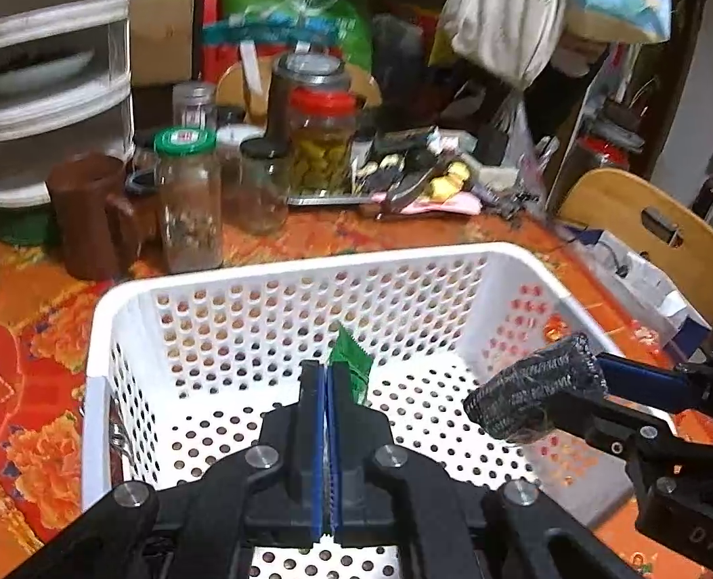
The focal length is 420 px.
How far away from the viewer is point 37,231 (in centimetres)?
38.5

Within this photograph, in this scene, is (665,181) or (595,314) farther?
(665,181)

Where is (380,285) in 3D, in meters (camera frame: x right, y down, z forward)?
(0.017, -0.003, 0.292)

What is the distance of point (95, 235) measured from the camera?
0.35 meters

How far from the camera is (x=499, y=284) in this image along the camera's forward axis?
324mm

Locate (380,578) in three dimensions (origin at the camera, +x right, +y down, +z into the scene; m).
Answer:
(0.019, 0.185, 0.218)

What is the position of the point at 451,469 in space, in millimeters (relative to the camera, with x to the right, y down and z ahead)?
(72, 134, 285)

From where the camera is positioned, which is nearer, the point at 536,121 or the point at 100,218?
the point at 100,218

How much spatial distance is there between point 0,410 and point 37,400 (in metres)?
0.04

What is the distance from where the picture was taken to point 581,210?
0.73m

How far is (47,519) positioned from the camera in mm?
198

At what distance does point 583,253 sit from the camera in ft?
1.93

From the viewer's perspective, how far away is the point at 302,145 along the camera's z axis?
1.665 ft

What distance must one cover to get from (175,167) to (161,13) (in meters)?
0.56

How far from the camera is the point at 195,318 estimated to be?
247mm

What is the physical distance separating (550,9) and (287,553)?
35.13 inches

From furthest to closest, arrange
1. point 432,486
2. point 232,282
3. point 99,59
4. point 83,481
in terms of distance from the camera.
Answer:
point 99,59
point 232,282
point 83,481
point 432,486

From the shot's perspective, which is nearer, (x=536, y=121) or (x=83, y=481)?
(x=83, y=481)

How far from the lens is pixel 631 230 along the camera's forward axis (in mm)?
690

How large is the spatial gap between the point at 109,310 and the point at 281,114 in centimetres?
38.6

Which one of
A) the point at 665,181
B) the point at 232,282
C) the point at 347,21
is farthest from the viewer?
the point at 665,181

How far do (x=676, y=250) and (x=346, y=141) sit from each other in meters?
0.65

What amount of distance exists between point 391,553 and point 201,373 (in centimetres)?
18.2
